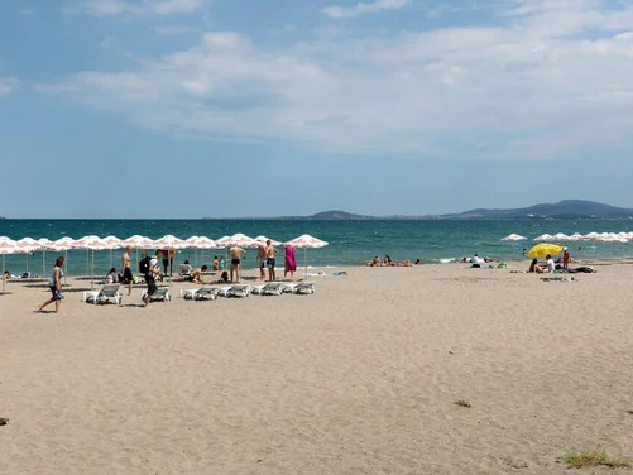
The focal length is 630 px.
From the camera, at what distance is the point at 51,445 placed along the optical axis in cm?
596

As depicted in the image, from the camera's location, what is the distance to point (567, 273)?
82.9ft

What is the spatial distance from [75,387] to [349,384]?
3.52 m

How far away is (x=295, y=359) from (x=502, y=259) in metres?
33.4

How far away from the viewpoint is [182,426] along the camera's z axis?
257 inches

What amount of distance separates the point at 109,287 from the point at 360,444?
12393 mm

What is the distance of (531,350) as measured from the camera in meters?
10.1

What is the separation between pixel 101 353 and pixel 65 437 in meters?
4.05

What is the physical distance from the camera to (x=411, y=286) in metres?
20.8

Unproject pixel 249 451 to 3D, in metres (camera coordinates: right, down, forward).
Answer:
(-0.62, 1.99, 5.80)

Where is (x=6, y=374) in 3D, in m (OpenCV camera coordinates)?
(-4.27, 1.89, 8.62)

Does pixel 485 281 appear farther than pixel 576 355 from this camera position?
Yes

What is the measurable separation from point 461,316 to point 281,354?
17.6 ft

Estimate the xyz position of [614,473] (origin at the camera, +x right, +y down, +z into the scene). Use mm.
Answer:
(2452, 1939, 5138)

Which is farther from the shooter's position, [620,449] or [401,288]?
[401,288]

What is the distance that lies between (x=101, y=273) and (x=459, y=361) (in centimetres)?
2511

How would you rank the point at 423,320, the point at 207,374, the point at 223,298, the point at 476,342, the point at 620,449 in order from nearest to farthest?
the point at 620,449 → the point at 207,374 → the point at 476,342 → the point at 423,320 → the point at 223,298

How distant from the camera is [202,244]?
2352 cm

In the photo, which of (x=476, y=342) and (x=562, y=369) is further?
(x=476, y=342)

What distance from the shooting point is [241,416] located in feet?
22.4

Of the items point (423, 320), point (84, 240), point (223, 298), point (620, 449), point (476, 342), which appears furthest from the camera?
point (84, 240)

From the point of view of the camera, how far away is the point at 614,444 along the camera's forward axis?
587cm

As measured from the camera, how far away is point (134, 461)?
5548 millimetres
